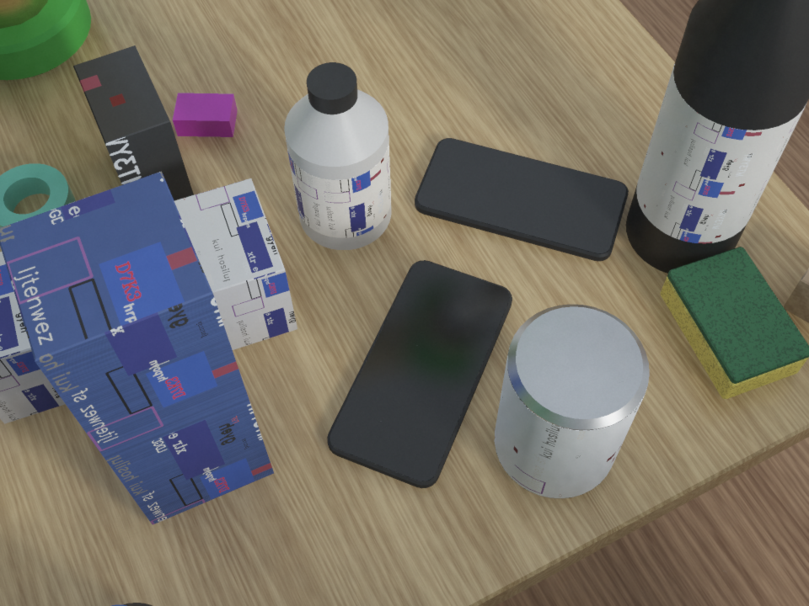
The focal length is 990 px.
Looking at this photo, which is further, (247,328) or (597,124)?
(597,124)

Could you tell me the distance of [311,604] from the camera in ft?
1.845

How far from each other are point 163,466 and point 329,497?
0.109 metres

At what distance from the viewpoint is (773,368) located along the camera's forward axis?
1.984ft

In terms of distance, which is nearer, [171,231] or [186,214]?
[171,231]

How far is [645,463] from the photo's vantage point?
604 millimetres

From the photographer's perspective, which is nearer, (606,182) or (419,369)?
(419,369)

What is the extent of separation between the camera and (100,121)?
63.3 cm

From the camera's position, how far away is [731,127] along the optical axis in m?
0.544

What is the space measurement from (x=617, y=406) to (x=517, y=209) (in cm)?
22.5

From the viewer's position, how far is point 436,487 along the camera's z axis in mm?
597

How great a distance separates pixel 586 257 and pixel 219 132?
0.284m

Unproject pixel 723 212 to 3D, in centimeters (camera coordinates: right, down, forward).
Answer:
(19.6, -5.6, 60.9)

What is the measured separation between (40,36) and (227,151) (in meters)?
0.169

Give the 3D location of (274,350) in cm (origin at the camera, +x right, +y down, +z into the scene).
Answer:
(-8.5, 3.1, 64.6)

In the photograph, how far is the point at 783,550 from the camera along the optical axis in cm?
121.5

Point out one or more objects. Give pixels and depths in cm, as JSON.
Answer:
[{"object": "phone", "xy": [522, 199], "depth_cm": 69.6}, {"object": "box", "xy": [132, 119], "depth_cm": 63.3}]

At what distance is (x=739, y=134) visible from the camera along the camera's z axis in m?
0.546
